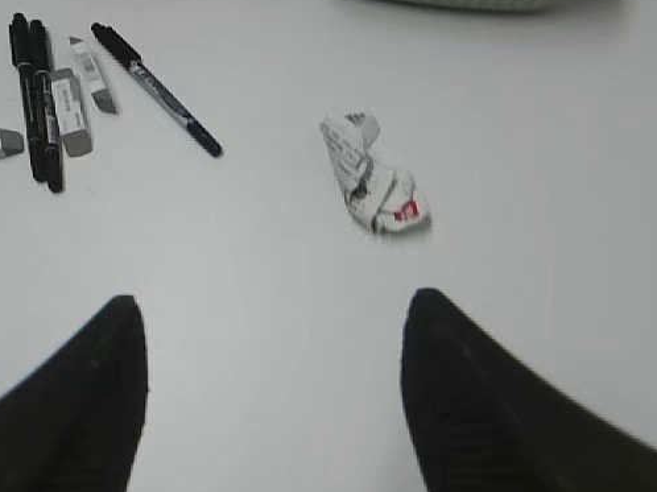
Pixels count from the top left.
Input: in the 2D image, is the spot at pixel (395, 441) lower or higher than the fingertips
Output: lower
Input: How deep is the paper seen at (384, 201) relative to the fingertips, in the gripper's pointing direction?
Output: roughly 24.1 centimetres
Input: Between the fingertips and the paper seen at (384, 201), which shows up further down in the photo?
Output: the fingertips
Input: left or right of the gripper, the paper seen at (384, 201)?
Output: right
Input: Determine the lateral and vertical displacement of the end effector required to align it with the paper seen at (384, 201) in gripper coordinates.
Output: 6.6 centimetres to the right; 7.7 centimetres down
